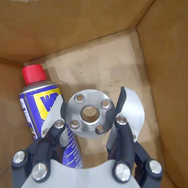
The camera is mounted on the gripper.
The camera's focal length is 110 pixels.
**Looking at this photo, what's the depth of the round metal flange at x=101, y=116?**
About 11.7 cm

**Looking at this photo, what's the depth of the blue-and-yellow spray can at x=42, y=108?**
About 14.8 cm

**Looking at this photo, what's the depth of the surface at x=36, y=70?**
About 16.2 cm

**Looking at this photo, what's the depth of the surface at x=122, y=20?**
About 15.0 cm

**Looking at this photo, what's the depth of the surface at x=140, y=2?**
About 11.8 cm

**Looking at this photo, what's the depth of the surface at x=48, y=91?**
About 15.4 cm

